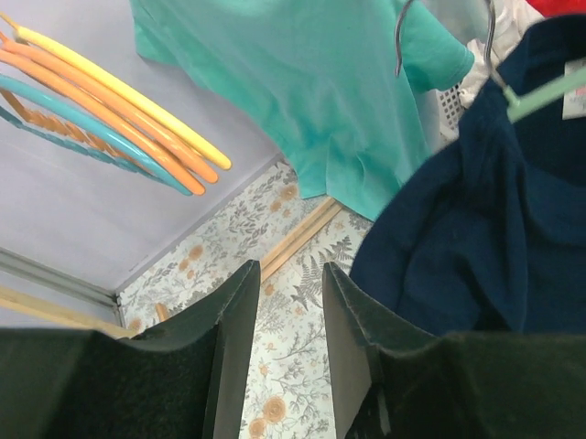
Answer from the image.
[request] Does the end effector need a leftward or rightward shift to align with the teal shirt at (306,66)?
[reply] right
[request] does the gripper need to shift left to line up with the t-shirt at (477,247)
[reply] no
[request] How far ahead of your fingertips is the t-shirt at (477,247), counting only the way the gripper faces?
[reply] about 4.9 cm
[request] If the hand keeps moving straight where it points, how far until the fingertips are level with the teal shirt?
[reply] about 35.8 cm
